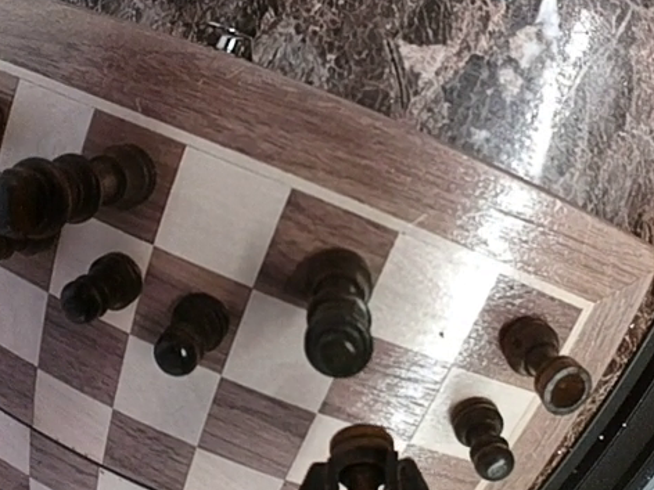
Need depth of the spot at pixel [462, 343] from the camera. Measure in inches. 5
Could you estimate how far the spot at pixel [20, 121] is from the camera in inches? 5
The spot at pixel [115, 177] from the spot at pixel [143, 349], distance in inches? 2
Based on this photo, what's the distance between the spot at pixel [293, 14] and the spot at pixel [401, 150] in inches? 2
